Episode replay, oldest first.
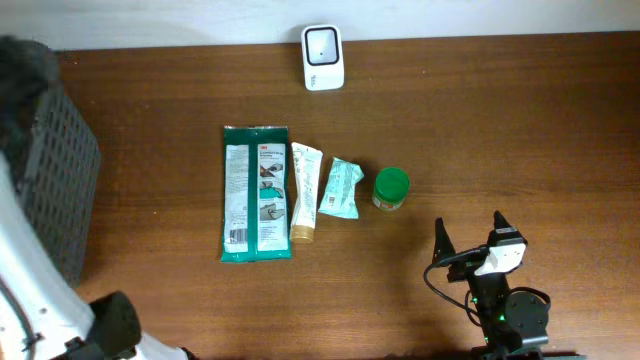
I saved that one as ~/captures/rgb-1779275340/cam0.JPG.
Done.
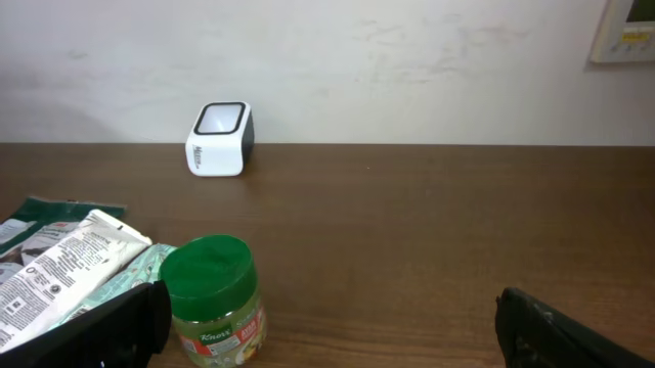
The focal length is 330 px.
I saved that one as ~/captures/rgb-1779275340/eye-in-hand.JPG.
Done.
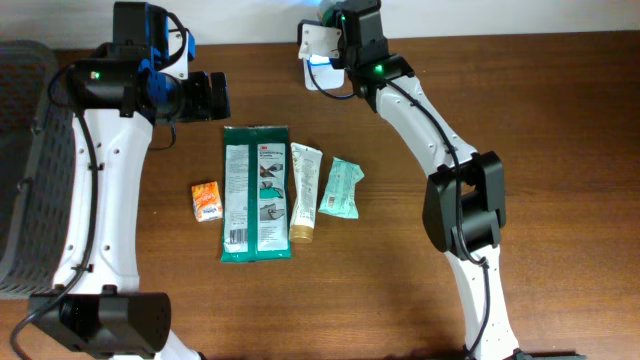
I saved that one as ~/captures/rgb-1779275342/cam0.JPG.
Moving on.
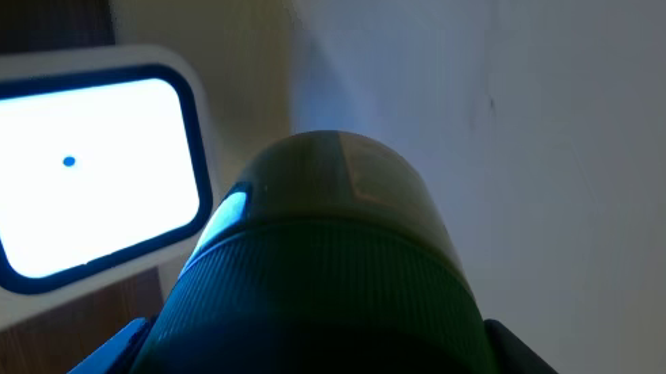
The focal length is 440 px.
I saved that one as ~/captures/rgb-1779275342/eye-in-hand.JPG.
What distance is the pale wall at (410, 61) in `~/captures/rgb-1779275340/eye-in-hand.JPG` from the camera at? 54.7 cm
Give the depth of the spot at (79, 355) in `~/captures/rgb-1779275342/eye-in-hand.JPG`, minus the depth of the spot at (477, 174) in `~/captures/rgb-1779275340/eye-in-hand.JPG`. -26.8 cm
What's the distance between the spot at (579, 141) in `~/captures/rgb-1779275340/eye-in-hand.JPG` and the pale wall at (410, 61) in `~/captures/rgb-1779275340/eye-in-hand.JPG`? 33.3 cm
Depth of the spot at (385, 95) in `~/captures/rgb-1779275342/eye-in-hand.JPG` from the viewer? 19.2 cm
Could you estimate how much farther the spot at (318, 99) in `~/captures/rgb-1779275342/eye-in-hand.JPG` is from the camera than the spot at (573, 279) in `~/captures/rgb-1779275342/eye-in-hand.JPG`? 2.9 cm
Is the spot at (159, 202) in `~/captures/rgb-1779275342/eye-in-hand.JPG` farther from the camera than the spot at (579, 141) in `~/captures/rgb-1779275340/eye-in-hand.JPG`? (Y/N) N
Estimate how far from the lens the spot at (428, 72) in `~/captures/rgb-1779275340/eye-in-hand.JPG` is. 55.2 cm
